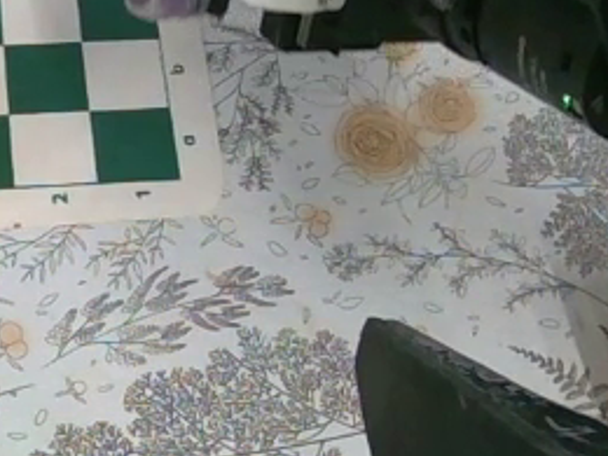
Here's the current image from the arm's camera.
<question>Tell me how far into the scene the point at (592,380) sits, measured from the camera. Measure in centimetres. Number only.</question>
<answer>47</answer>
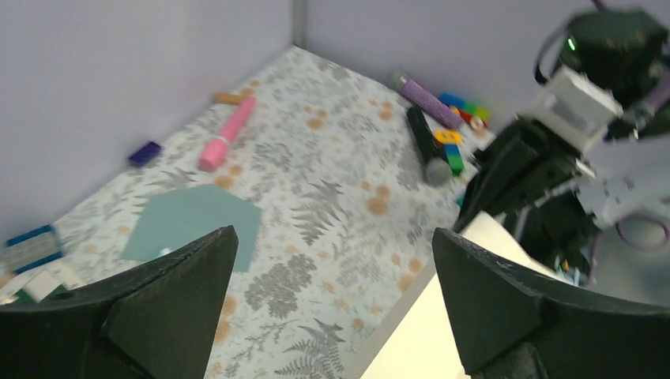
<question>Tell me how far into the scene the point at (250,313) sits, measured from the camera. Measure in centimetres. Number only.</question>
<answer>54</answer>
